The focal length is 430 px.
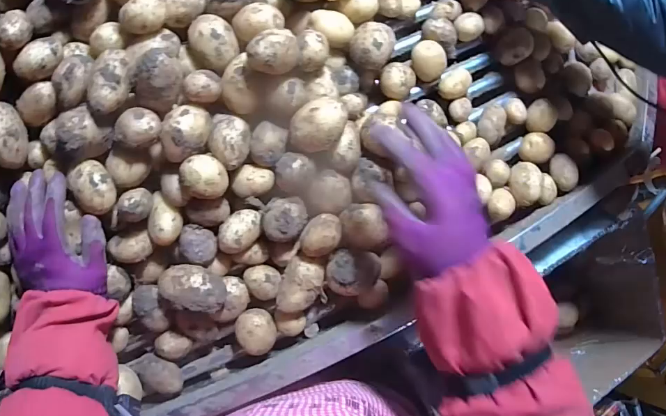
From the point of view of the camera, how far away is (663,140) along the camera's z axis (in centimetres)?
52.0

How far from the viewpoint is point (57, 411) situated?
282 mm

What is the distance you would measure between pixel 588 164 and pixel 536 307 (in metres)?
0.297

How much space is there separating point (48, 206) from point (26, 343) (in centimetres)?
13.9

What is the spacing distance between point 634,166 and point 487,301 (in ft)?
1.276

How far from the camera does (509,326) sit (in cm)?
29.6

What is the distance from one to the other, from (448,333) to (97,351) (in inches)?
12.57

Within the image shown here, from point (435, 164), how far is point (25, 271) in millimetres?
412

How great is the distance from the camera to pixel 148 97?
1.212 feet

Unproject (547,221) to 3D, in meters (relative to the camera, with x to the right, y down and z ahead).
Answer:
(0.260, 0.016, 0.474)

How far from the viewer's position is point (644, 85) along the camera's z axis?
51.9 cm

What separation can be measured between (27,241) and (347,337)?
0.354 metres

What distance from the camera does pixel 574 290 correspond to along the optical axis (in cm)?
69.2

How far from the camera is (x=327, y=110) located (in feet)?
1.317

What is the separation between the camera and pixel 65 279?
0.371m

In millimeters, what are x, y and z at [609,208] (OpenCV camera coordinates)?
(379, 1, 497)

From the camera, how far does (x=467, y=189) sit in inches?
13.38

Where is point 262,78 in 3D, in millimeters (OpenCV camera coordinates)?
(-69, -131, 418)
